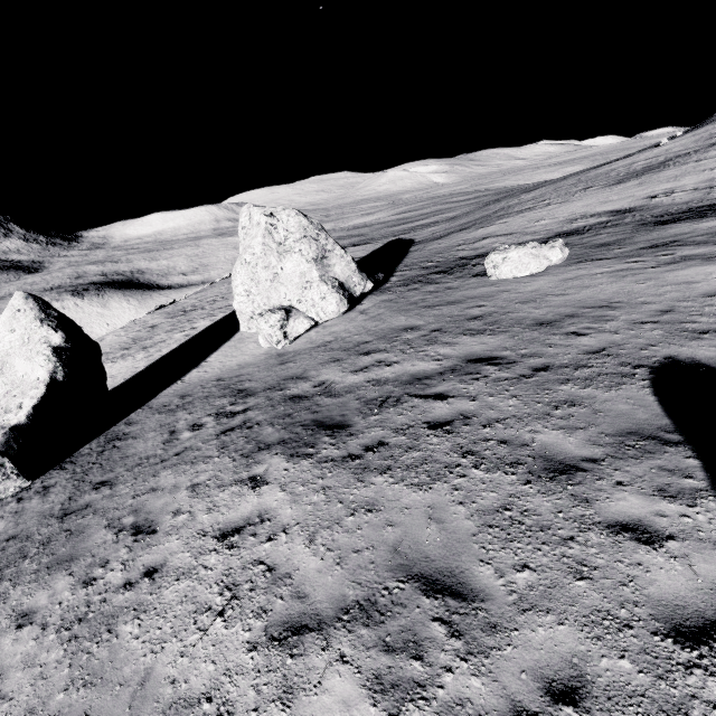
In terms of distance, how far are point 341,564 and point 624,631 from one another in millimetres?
3065

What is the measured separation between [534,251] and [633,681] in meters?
14.3

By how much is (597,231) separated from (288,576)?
20.8 m

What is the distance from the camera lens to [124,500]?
8375 millimetres

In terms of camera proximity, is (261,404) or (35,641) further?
(261,404)

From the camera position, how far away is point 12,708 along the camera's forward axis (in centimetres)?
457

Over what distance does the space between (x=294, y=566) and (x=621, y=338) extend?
835 centimetres

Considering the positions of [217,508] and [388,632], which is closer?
[388,632]

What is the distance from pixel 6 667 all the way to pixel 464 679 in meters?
6.57

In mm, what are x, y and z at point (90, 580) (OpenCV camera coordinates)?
(-4660, 3862, 6227)

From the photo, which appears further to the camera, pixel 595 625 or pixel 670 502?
pixel 670 502

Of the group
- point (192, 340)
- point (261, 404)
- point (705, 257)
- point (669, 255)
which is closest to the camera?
point (261, 404)

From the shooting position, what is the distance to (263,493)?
6445 mm

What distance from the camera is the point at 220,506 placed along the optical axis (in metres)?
6.59

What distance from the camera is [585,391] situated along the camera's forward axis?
679cm

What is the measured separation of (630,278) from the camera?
1135cm

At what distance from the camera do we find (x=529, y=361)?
8.23m

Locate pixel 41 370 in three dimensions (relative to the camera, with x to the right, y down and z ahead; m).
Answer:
(-10.99, 0.45, 12.45)

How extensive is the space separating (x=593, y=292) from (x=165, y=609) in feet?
42.5

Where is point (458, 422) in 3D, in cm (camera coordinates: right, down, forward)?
(192, 123, 686)

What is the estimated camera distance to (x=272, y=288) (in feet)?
52.6

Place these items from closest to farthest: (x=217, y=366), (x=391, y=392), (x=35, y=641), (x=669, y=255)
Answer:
(x=35, y=641)
(x=391, y=392)
(x=669, y=255)
(x=217, y=366)

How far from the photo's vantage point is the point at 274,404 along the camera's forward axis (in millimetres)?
10203
